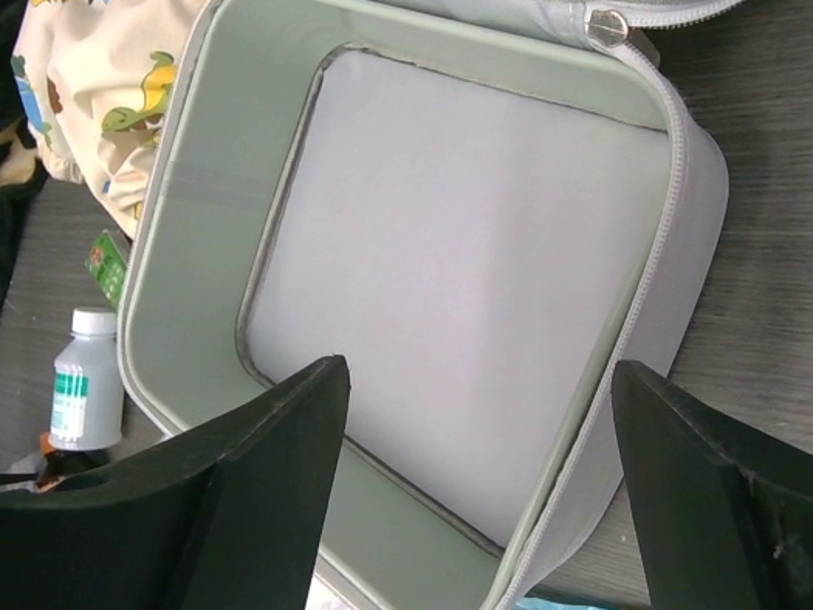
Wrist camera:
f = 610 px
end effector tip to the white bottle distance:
40.3 centimetres
